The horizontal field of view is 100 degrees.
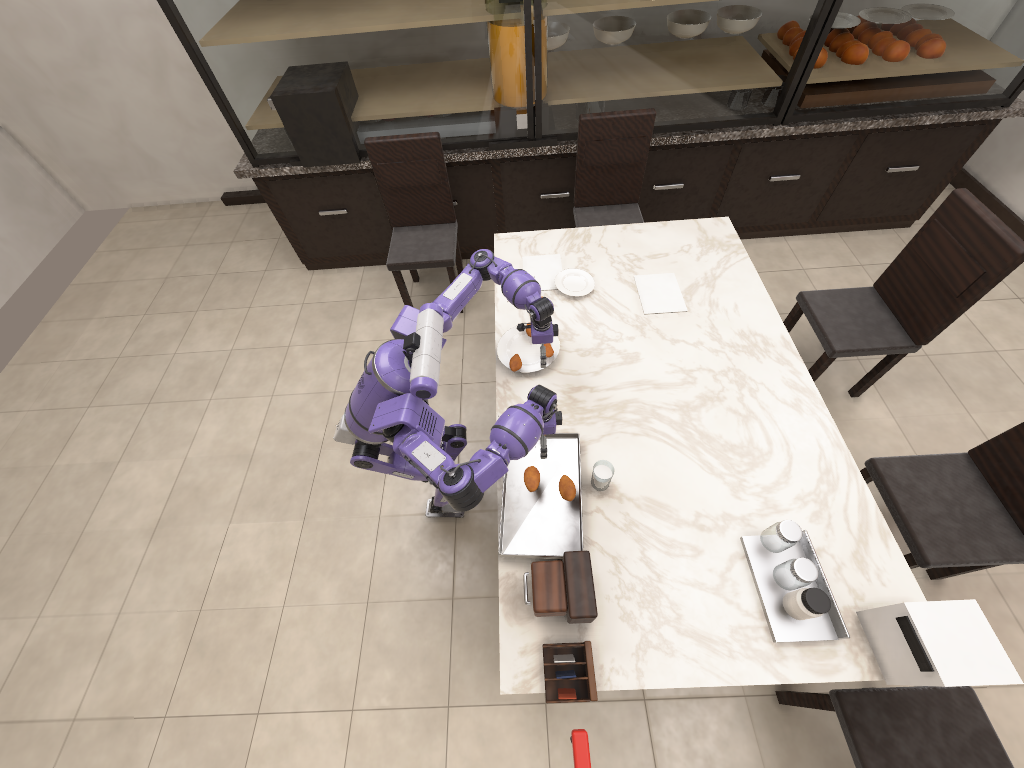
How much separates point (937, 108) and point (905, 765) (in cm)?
335.9

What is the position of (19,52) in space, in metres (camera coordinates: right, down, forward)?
(-3.633, -2.445, 3.162)

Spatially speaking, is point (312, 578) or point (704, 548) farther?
point (312, 578)

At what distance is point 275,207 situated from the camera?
3018 mm

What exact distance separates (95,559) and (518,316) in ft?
8.548

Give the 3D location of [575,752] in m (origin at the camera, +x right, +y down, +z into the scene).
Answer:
(0.155, 0.902, 1.049)

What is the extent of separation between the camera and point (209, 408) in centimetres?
280.5

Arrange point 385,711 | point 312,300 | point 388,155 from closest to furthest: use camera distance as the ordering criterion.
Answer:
point 385,711
point 388,155
point 312,300

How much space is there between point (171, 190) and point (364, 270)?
232.4 cm

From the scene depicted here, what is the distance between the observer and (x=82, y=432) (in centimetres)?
276.1

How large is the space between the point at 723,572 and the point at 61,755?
2.829 m

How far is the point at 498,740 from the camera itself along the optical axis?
5.825ft

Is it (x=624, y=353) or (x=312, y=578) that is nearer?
(x=624, y=353)

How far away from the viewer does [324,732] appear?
1826 millimetres

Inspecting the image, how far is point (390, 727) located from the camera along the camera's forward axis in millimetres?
1821

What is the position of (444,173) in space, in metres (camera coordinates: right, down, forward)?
(-0.414, -1.291, 2.629)

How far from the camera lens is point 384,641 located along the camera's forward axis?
2.001m

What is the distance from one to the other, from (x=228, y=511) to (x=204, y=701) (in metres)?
0.883

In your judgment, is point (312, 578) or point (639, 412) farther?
point (312, 578)

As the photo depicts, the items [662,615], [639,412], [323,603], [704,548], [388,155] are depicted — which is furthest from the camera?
[388,155]

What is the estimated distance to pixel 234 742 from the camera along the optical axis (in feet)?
5.990

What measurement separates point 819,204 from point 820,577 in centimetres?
295.2

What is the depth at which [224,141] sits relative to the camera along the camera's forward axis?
3.726 meters
